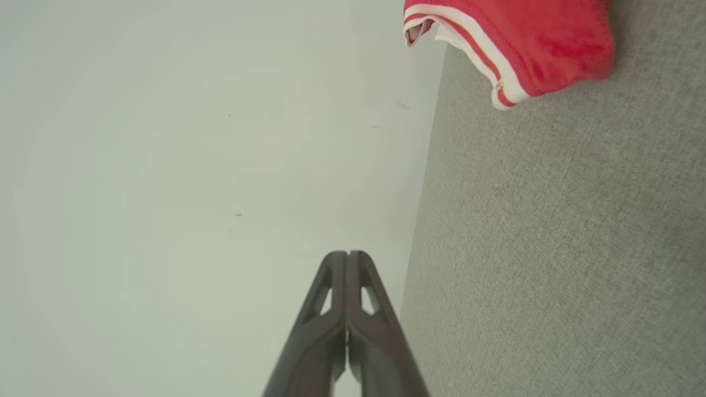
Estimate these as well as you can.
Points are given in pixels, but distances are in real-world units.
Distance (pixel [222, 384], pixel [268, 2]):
68 cm
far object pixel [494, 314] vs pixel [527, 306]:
pixel [494, 314]
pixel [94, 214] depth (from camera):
60 cm
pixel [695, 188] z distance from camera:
12 cm
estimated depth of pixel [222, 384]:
77 cm
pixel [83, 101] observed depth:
52 cm
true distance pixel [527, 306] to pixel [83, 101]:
57 cm
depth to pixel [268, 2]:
50 cm
